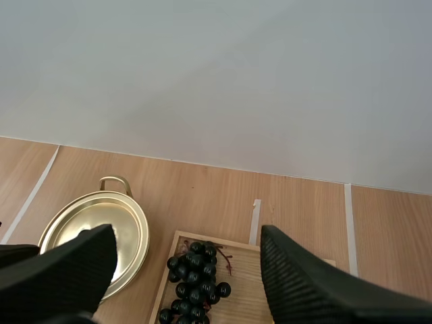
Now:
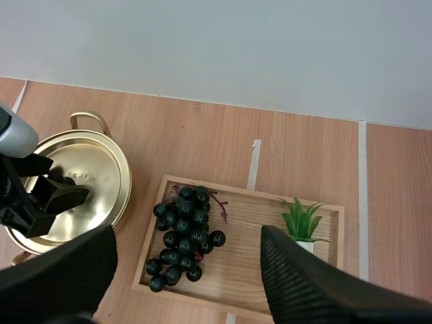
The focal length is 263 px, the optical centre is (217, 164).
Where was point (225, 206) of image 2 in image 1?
[229, 259]
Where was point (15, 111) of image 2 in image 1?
[46, 172]
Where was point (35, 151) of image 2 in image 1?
[66, 210]
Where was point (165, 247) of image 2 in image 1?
[176, 298]
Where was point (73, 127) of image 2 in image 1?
[100, 188]
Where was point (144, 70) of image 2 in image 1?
[162, 141]
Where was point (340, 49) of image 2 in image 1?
[321, 131]
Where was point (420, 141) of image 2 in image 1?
[398, 201]
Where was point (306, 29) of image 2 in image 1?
[293, 117]
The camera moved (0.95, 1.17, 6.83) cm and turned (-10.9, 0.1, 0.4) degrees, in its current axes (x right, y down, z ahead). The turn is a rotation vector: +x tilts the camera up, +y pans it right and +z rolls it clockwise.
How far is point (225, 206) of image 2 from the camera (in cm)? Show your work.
In image 1: (229, 259)
Lens distortion: small
Corrected for the turn = (229, 259) rotated by (10.9, -0.1, -0.4) degrees = (228, 205)
Disparity in x = 228 - 225 = 3 px, too small to triangulate
Depth by eye ≈ 38.5 cm
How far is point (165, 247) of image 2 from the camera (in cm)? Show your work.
In image 1: (176, 298)
Lens distortion: small
Corrected for the turn = (176, 298) rotated by (10.9, -0.1, -0.4) degrees = (179, 240)
Disparity in x = 179 - 165 = 14 px
Pixels from centre = 179 - 217 = -38 px
Depth = (focal length × move right - pixels from centre × move ahead) / disparity = (263 × 0.95 - (-38) × 6.83) / 14 = (249.85 - (-259.54)) / 14 = 509.39 / 14 = 36.4 cm
